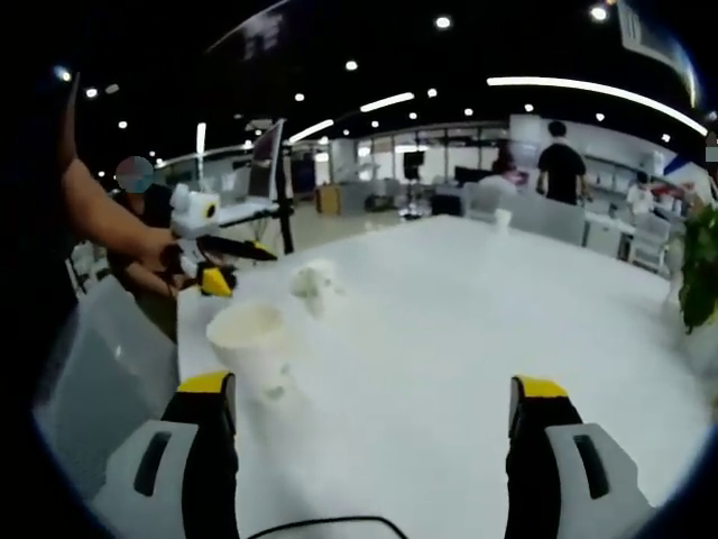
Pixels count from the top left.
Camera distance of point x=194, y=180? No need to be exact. approximately 178 inches
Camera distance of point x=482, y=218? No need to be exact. approximately 84 inches
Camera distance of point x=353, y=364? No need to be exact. approximately 11 inches
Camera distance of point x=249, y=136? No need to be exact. approximately 195 inches
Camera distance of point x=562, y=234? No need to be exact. approximately 30 inches
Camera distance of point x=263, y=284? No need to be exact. approximately 20 inches
